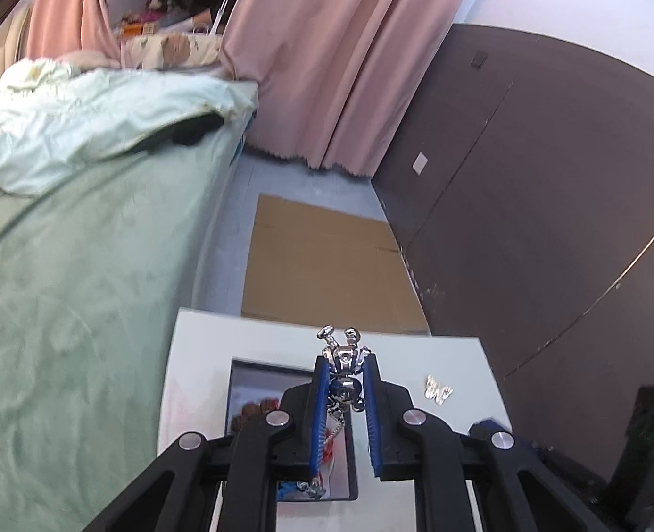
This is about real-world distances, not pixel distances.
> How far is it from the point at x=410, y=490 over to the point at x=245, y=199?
I'd say 125.7 centimeters.
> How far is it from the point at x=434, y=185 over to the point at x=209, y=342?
I'd say 115.4 centimeters.
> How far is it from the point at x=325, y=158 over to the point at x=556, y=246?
I'd say 130.7 centimeters.
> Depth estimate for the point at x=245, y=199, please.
Its depth is about 126.7 centimeters.
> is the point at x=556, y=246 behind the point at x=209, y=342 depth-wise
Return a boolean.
True
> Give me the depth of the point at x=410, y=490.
Its depth is about 22.8 centimeters.
